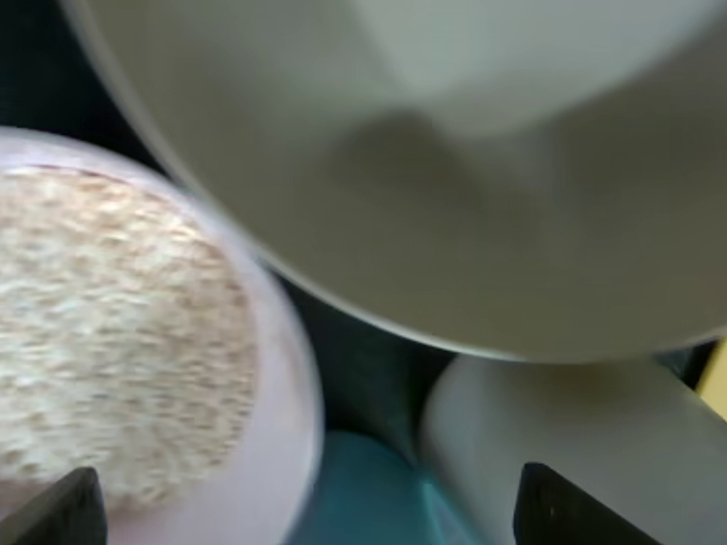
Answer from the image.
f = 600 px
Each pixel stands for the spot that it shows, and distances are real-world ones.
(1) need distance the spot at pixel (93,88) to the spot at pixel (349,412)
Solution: 4.3 inches
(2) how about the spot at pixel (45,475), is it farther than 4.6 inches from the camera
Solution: Yes
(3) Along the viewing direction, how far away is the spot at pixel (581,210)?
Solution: 6.0 inches
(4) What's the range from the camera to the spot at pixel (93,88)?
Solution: 5.5 inches
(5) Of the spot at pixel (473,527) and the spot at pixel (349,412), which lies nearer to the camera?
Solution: The spot at pixel (473,527)
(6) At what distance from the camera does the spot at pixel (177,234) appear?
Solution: 5.6 inches
